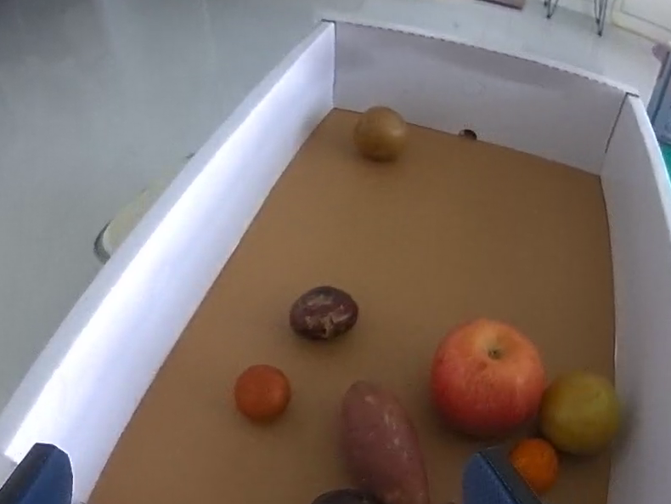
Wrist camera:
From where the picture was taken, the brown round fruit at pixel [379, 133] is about 42.0 cm away.
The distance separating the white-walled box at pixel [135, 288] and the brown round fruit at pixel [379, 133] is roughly 26.0 cm.
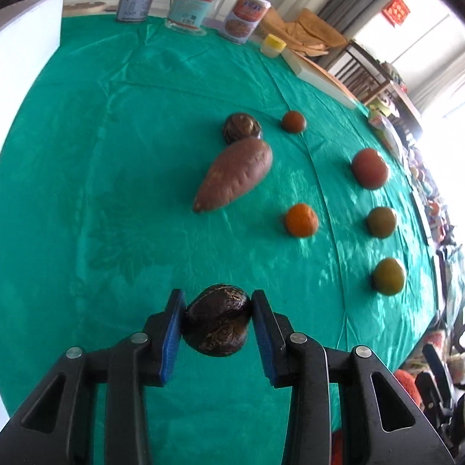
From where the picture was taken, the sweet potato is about 14.9 cm away.
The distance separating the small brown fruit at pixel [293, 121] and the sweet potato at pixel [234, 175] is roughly 15.5 cm.
